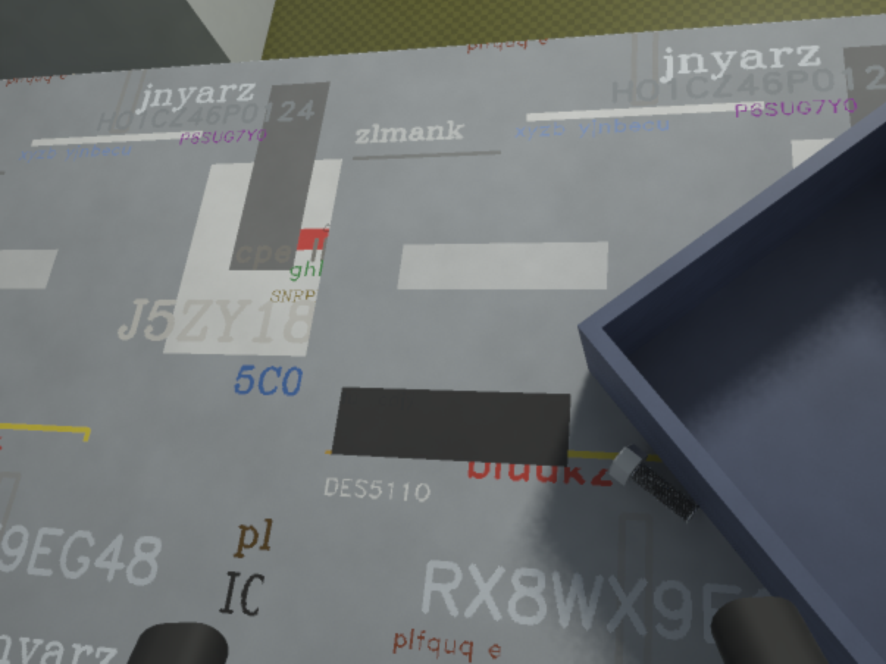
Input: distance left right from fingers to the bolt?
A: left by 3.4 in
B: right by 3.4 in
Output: B
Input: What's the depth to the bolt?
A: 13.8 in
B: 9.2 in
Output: A
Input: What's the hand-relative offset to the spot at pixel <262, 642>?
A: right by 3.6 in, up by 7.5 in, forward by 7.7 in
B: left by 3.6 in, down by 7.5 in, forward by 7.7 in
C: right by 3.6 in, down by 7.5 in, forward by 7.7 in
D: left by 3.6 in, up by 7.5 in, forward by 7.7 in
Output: B
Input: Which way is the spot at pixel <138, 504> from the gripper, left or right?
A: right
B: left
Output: B
